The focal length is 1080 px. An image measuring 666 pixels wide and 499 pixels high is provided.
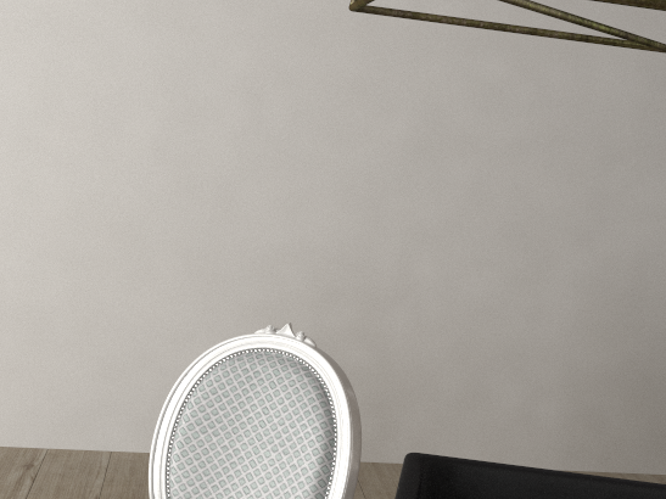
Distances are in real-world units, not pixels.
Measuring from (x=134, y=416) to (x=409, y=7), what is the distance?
5.21 feet

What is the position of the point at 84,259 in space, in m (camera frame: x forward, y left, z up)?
(3.47, 0.77, -0.03)

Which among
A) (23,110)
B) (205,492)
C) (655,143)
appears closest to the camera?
(205,492)

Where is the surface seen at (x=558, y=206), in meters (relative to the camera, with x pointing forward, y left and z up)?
(3.62, -0.76, 0.15)

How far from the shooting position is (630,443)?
3.77 metres

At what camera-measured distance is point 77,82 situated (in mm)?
3386

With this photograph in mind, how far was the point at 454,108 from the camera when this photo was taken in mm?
3529

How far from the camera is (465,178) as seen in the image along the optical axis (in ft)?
11.7

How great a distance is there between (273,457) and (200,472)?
13 centimetres

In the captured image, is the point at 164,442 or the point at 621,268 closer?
the point at 164,442

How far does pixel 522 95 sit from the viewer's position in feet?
11.6

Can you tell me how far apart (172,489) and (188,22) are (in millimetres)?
2003

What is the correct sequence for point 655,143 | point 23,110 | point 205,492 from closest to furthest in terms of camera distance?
point 205,492, point 23,110, point 655,143

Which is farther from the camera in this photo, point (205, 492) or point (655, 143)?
point (655, 143)

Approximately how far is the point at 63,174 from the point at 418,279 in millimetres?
1173

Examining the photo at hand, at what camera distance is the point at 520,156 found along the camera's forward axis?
3.58 metres

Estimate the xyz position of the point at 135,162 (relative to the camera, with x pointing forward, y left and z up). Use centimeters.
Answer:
(344, 61, 27)

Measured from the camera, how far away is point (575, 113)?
3.58 meters

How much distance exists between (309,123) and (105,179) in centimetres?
66

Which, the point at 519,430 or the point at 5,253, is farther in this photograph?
the point at 519,430

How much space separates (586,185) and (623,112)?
279mm

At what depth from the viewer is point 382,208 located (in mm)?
3551

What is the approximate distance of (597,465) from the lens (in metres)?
3.77
